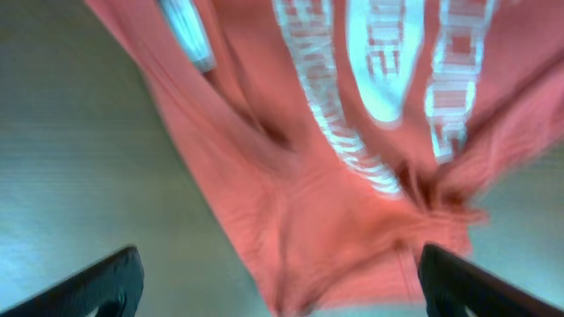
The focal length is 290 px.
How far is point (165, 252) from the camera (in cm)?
21.8
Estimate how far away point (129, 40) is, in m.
0.160
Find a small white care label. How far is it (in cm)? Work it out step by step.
Position in the image: (198, 42)
Edge pixels: (177, 39), (203, 26)
Apparent size = √((203 − 177)² + (39 − 26)²) = 29 px
True size ≈ 1.7 cm
Depth = focal length × true size ÷ apparent size = 290 × 1.7 ÷ 29 = 17.0 cm
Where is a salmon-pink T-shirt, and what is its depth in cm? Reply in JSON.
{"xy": [368, 104], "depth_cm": 21.9}
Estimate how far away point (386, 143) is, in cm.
23.8
